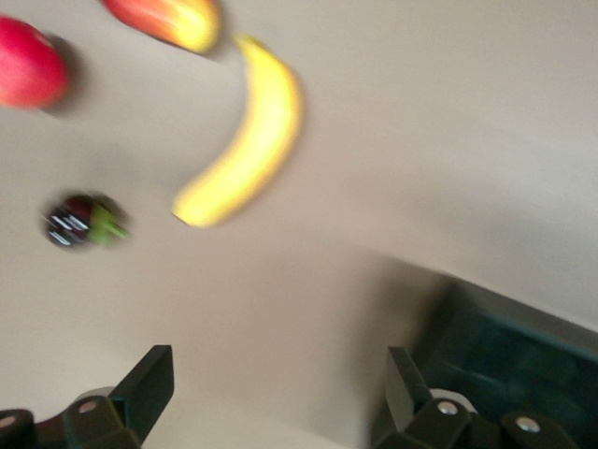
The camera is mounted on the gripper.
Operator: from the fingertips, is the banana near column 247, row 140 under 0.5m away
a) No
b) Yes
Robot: b)
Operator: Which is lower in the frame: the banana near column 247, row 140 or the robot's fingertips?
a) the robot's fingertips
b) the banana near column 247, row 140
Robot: a)
